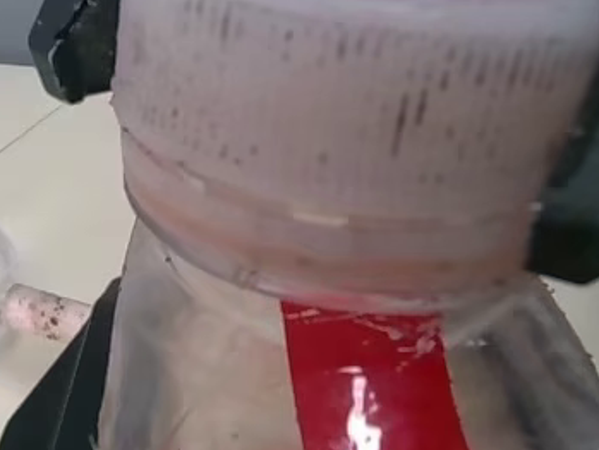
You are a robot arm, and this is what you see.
**Question:** How far into the scene is point [47, 9], counting from the camera?
**Answer:** Its depth is about 0.064m.

**Question:** Can you tell how far point [340, 308] is from the camera?
**Answer:** It's roughly 0.059m from the lens.

**Question:** Give me the direct distance from point [340, 308] to point [81, 64].
**Answer:** They're about 0.033m apart.

**Question:** what is distance of point [81, 64] to the camera
**Answer:** Roughly 0.063m.

**Question:** Need the farther of point [575, 346] and point [4, 310] from the camera.
**Answer:** Point [4, 310] is more distant.

**Question:** Estimate how far from the lens point [47, 31] is.
**Answer:** About 0.062m from the camera.

**Question:** Say the depth of point [366, 23].
**Answer:** About 0.056m from the camera.

